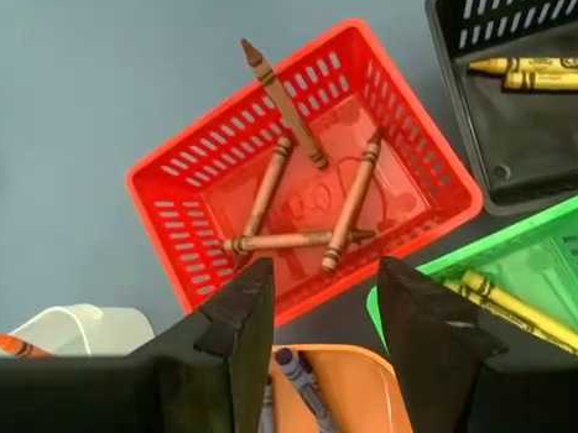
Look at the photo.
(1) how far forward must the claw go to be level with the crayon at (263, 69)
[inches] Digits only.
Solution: 4.3
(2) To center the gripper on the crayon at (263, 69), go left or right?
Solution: left
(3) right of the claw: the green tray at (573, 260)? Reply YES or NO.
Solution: YES
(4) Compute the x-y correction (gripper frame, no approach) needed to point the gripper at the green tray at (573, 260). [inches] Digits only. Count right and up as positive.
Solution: 5.4, -1.6
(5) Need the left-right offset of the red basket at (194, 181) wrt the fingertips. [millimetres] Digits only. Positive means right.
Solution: -70
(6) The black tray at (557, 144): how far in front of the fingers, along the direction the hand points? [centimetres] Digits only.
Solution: 11.9
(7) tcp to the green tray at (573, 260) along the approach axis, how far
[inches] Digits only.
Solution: 3.4
